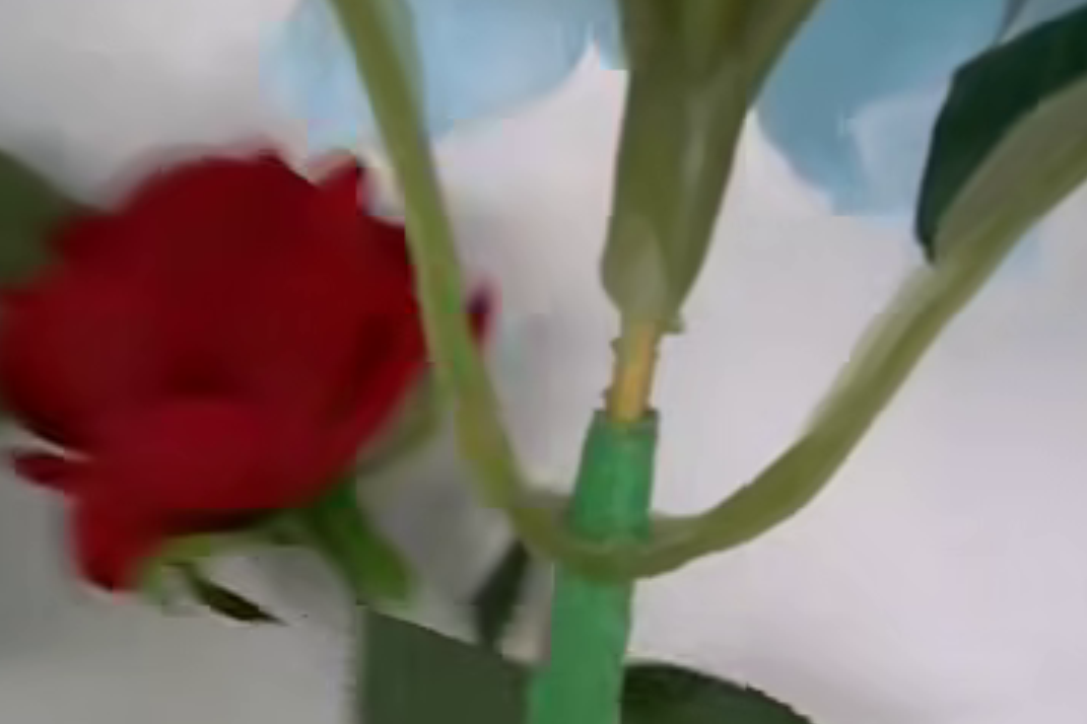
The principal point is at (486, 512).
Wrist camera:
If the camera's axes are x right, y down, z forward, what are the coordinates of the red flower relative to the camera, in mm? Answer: (-45, -28, 194)
